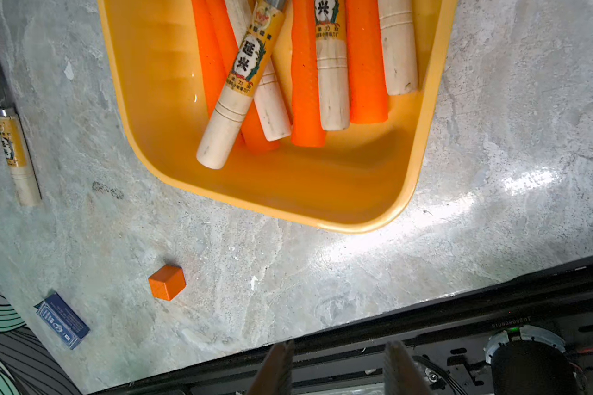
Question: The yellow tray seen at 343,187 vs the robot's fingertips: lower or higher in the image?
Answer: higher

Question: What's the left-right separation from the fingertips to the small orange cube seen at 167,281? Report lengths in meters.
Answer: 0.214 m left

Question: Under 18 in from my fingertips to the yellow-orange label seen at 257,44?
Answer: yes

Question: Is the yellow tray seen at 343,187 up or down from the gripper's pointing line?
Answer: down

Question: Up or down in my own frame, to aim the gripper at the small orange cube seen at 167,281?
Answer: down

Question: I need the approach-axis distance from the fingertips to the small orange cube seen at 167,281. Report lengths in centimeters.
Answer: 23.9 cm

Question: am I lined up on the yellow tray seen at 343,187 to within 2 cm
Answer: no

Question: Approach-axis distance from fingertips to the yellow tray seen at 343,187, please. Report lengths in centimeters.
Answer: 16.7 cm

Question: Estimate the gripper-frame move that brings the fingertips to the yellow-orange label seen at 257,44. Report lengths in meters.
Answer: 0.057 m left, 0.069 m up, 0.185 m forward

